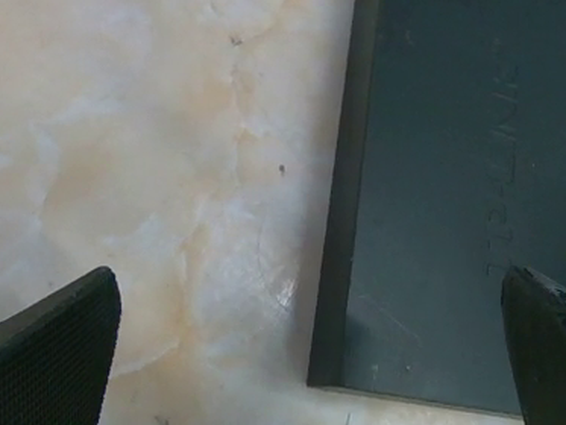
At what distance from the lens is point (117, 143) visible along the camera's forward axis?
0.661 ft

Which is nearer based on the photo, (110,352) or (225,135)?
(110,352)

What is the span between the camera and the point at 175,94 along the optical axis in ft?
0.693

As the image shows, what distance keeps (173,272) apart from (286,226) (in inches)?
1.53

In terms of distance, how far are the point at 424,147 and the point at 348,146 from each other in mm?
24

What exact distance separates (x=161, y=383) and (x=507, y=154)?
132 mm

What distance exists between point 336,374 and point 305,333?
2.6 cm

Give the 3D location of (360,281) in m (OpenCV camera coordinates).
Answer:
(0.022, 0.020, 0.188)

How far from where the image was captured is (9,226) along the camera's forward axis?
186mm

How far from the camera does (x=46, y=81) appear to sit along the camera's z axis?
0.200 metres

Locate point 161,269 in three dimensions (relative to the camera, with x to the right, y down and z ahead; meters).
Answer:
(-0.036, 0.017, 0.196)

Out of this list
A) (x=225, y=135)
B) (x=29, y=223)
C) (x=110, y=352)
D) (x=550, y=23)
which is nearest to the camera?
(x=110, y=352)

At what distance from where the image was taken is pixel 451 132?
0.211 meters

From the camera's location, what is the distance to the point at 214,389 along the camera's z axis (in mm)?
192

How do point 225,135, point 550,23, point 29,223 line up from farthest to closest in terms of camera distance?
point 550,23
point 225,135
point 29,223

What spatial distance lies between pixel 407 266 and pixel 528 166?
6.1 centimetres

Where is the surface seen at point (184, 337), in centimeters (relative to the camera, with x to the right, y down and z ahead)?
(-2.9, 3.6, 19.3)

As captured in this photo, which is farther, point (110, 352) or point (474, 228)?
point (474, 228)

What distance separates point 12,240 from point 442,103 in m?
0.138

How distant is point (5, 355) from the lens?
0.315ft

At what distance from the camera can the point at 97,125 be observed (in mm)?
201

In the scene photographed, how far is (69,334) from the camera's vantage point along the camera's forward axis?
0.394 feet

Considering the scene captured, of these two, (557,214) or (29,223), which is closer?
(29,223)
